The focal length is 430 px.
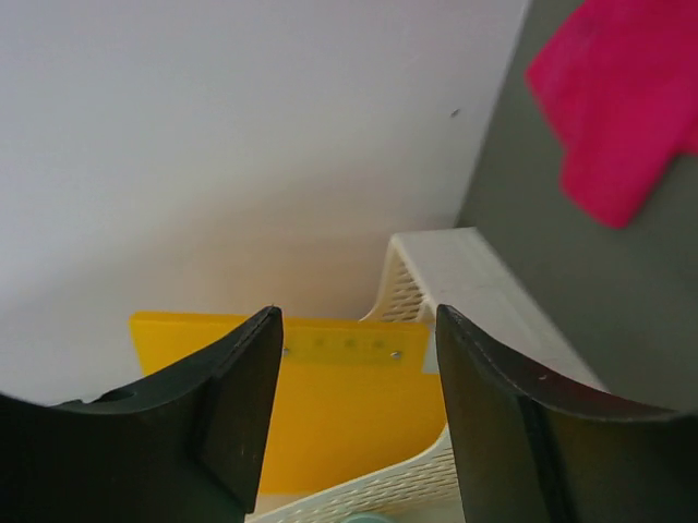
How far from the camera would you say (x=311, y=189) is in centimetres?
38.7

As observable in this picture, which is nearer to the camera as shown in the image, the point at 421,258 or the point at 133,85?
the point at 133,85

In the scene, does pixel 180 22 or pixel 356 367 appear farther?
pixel 356 367

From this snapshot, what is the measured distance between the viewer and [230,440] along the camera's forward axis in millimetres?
92

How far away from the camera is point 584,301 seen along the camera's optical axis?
30.3 centimetres

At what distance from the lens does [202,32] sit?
0.285 m

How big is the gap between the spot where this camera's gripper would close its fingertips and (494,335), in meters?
0.200

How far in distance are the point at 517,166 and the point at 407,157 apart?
0.097m

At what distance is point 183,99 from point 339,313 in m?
0.286

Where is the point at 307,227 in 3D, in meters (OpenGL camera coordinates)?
(-0.046, 0.034, -0.413)

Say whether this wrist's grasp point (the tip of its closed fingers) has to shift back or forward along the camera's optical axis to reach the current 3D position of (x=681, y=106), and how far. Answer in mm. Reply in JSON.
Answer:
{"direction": "forward", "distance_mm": 62}

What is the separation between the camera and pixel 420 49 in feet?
1.093

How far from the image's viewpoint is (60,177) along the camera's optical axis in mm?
319

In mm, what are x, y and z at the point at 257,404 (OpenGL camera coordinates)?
(-26, -39, -115)

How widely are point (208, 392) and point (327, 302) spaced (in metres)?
0.408

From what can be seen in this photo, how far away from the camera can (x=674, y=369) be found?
244mm

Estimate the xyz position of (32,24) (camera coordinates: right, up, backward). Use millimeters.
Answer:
(-197, 145, -258)

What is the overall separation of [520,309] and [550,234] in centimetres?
6.4

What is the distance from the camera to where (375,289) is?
497 mm

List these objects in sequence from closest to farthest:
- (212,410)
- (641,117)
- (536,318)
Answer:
1. (212,410)
2. (641,117)
3. (536,318)

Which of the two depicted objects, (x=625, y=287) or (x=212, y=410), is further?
(x=625, y=287)

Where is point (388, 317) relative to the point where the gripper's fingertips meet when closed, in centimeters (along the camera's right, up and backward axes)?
(3.8, -4.3, -33.1)

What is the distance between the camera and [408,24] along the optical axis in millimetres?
319

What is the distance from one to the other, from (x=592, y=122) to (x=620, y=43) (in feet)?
0.147

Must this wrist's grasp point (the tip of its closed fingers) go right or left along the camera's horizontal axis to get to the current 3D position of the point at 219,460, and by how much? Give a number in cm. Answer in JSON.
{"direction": "left", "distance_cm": 2.8}

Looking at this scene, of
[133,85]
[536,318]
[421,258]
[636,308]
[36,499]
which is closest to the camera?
[36,499]
